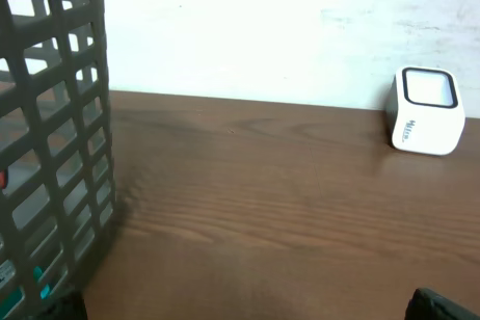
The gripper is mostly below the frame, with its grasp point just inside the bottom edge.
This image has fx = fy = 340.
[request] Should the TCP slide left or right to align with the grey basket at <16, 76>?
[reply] left
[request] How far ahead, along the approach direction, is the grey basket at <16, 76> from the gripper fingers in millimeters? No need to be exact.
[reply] 89
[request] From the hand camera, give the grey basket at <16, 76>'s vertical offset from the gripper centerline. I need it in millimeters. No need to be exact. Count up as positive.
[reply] 51
